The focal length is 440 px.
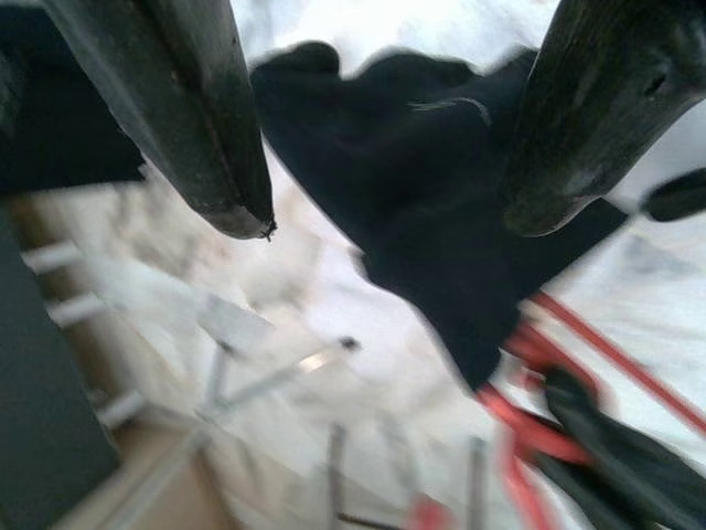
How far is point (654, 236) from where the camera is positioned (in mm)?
806

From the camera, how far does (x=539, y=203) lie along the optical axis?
0.084 m

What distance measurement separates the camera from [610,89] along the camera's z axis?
61mm

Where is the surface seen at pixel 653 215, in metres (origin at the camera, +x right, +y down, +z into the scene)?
(0.532, -0.102, 0.773)

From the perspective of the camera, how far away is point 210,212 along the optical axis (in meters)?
0.078

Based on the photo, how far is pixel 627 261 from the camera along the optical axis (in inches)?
33.12

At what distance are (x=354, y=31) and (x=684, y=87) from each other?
3.041ft

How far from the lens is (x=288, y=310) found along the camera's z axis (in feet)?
3.880

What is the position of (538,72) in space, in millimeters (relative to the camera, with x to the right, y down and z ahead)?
(31, -33, 73)

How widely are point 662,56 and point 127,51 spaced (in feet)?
0.232

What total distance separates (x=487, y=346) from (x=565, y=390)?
3.5 centimetres

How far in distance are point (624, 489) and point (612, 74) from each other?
0.158 metres

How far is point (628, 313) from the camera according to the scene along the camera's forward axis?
0.878 m

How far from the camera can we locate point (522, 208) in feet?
0.295

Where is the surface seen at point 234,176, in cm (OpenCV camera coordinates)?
(-1.9, -1.6, 7.1)

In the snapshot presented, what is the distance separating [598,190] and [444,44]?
2.796 feet

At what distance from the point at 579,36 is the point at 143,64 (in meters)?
0.061

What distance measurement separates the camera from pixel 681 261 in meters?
0.804
